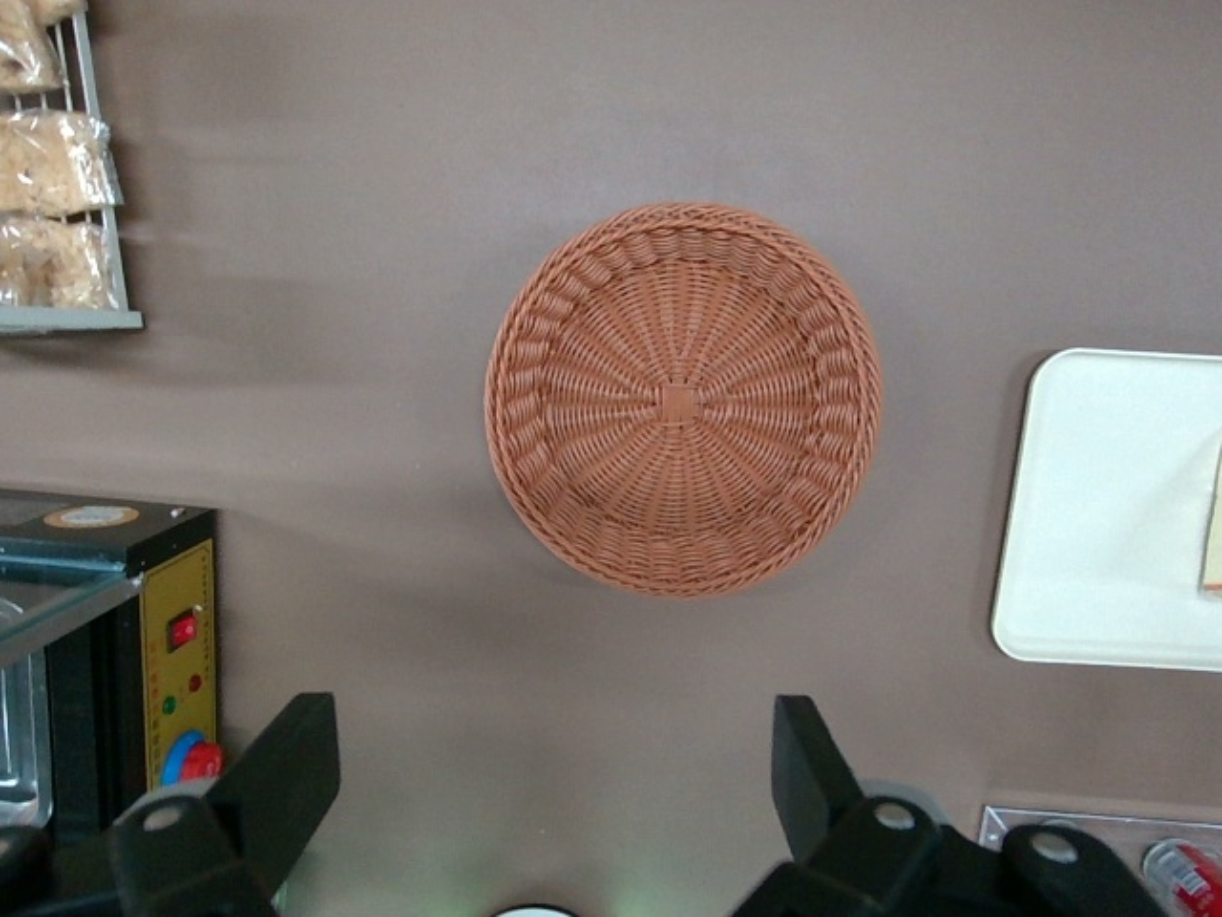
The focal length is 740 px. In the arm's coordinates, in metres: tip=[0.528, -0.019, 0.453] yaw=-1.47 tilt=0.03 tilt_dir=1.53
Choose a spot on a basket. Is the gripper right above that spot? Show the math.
Basket: pixel (682, 398)
Where the gripper would land: (613, 445)
Error right in the image ≈ 0.055 m
Error up in the image ≈ 0.038 m
Image right, in the arm's axes = (cos(yaw), sin(yaw)) = (cos(-1.47), sin(-1.47)) = (0.101, -0.995)
Image up, in the arm's axes = (-sin(yaw), cos(yaw)) = (0.995, 0.101)
Move = error right · image right + error up · image up = 0.055 · (0.101, -0.995) + 0.038 · (0.995, 0.101) = (0.043, -0.051) m
Goal = tip + move = (0.528, -0.019) + (0.043, -0.051) = (0.571, -0.070) m
Distance to move = √(0.043² + (-0.051)²) = 0.067 m
Lined up (within 0.02 m)? 0.067 ≥ 0.02, so no
